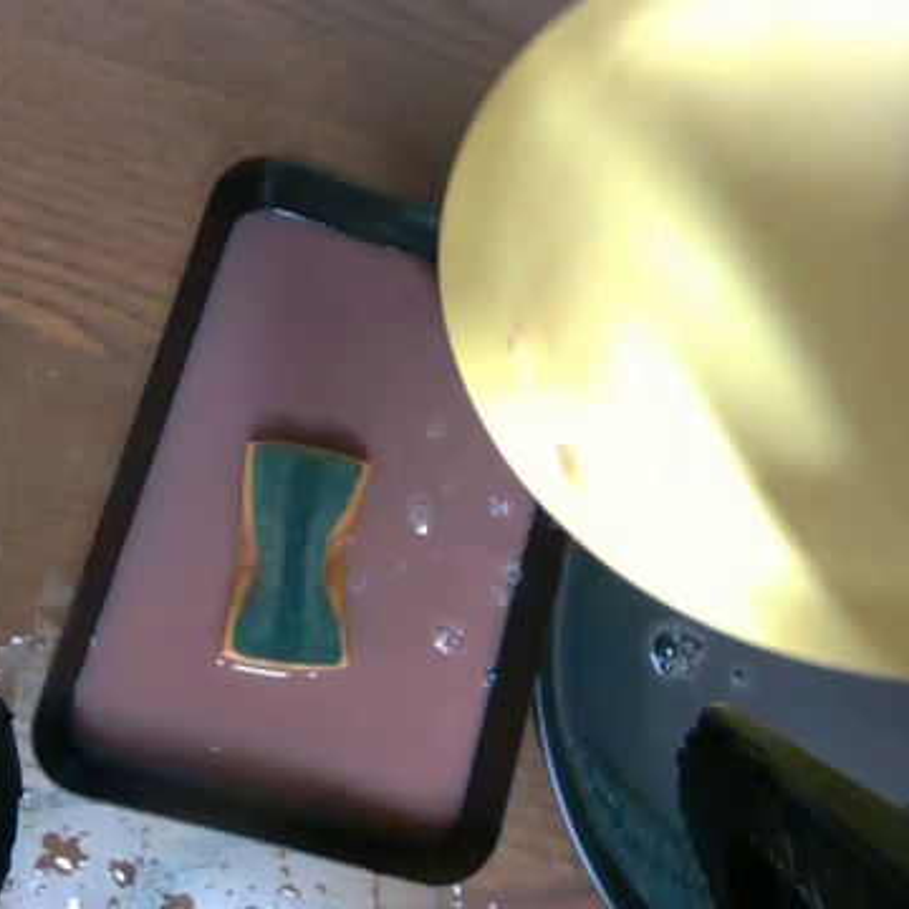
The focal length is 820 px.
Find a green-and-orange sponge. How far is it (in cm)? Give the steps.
Location: (294, 556)
Endpoints: (282, 667), (308, 449)
Span in the image = sqrt((308 - 282)**2 + (667 - 449)**2) = 220 px
Physical span ~ 9.3 cm
Distance = focal length * physical span / span in the image = 820 * 9.3 / 220 = 34.7 cm
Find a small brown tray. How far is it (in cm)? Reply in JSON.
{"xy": [170, 629], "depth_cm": 35.0}
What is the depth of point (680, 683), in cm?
37.5
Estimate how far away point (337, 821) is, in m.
0.347
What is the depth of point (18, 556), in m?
0.349
